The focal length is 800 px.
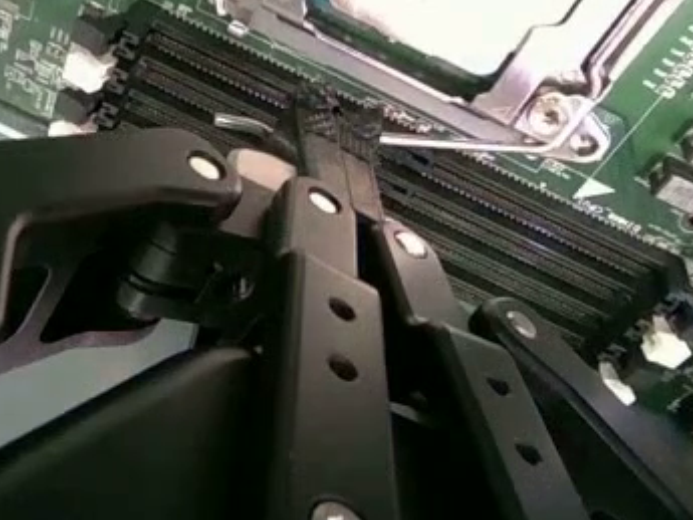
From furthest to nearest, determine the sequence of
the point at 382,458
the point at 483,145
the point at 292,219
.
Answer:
the point at 483,145 → the point at 292,219 → the point at 382,458

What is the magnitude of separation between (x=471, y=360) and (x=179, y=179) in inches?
1.73

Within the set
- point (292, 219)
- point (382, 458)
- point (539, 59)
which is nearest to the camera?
point (382, 458)

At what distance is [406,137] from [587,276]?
0.188 feet

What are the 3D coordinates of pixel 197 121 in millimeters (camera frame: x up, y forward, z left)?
(33, 189, 36)

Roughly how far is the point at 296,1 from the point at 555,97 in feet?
0.186

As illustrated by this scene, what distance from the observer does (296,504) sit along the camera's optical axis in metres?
0.064

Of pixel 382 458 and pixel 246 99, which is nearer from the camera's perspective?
pixel 382 458

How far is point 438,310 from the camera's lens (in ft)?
0.382

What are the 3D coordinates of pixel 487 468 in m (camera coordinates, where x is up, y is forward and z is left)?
(-0.021, 0.083, -0.014)

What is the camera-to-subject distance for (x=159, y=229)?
0.104 m

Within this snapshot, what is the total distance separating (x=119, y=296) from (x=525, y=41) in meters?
0.097

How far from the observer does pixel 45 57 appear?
188 millimetres

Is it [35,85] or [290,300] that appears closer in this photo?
[290,300]

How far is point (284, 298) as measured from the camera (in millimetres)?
91

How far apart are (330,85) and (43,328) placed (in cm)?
10.3

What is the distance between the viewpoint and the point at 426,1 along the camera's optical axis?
0.156 meters

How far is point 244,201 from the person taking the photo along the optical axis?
0.387ft

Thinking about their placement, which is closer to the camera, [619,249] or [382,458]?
[382,458]

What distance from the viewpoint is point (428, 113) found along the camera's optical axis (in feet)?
0.589

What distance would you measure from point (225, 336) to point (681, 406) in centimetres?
16.1

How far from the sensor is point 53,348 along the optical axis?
0.099 meters

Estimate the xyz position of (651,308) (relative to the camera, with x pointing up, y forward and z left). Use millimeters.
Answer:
(-11, 193, -70)
